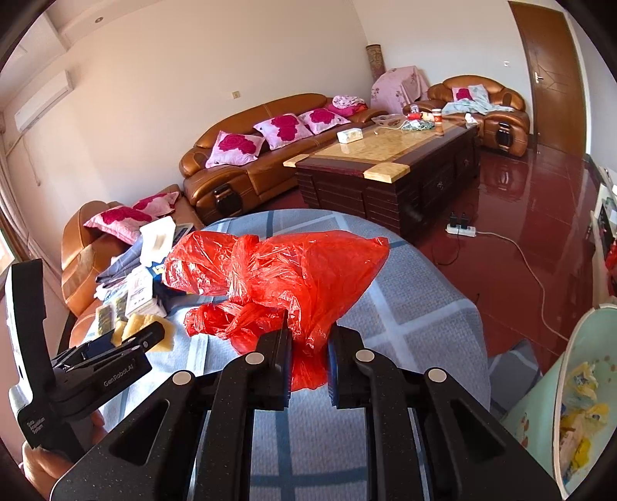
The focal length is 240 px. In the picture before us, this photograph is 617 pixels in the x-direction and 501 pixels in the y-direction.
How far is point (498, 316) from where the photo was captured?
66.7 cm

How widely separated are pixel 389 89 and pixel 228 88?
2.156m

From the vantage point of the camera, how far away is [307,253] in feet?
0.357

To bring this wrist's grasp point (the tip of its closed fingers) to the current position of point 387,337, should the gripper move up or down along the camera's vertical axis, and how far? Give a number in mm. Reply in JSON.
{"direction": "down", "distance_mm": 31}

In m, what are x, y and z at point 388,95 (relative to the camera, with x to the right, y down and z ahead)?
(1.166, -2.215, 2.667)

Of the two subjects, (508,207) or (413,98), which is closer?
(508,207)

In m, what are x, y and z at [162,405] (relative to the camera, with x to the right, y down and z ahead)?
(-0.042, 0.044, 0.049)

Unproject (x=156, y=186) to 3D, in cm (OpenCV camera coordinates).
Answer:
(-161.1, -72.5, 214.1)

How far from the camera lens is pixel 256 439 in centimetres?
14.1

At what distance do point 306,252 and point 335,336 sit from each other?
4.0 cm

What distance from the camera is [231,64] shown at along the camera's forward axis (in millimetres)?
2048

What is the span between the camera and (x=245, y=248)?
0.431 feet

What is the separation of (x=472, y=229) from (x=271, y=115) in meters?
2.218

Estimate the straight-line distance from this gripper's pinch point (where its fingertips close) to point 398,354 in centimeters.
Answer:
8.5

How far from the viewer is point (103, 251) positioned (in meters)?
1.021

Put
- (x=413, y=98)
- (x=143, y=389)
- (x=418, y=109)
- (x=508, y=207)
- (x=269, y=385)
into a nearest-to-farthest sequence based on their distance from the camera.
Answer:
1. (x=269, y=385)
2. (x=143, y=389)
3. (x=508, y=207)
4. (x=418, y=109)
5. (x=413, y=98)

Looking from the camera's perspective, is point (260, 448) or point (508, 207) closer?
point (260, 448)

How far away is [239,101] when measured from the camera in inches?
90.26

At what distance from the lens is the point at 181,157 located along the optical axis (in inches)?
86.03

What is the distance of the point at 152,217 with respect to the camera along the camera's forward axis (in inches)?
57.70

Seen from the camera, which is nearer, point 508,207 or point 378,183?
point 378,183

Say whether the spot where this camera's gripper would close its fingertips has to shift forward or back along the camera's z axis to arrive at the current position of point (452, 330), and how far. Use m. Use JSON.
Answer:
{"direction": "forward", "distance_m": 0.025}

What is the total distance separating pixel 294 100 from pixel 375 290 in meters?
2.836

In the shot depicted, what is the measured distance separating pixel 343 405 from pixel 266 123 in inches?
99.84

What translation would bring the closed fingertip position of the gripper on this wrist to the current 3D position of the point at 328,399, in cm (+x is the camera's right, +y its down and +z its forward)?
(1.6, 7.1, 2.3)

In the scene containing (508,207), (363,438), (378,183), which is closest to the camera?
(363,438)

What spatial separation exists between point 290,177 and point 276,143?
437 mm
